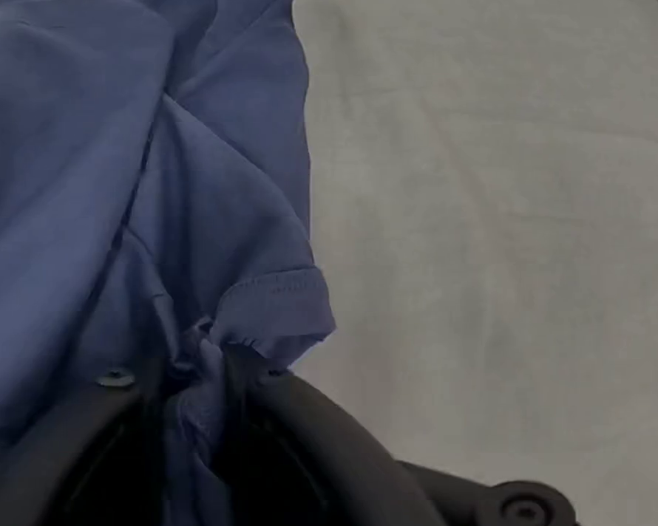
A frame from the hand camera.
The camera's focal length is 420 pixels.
Input: From this vantage point, how far off is the surface at 315,219? Measure in mm.
Output: 153
Input: depth of the surface at 430,176
Measure in mm.
Output: 176
Input: How far does the camera sit from the surface at 414,230? Measure in mm.
Output: 163
Input: Which of these two is further from the camera: the surface at 514,141, the surface at 562,87?
Output: surface at 562,87
Input: In this photo, does the surface at 387,423 lie less than 90 mm from the point the shot was taken from? Reply YES or NO.
Output: NO
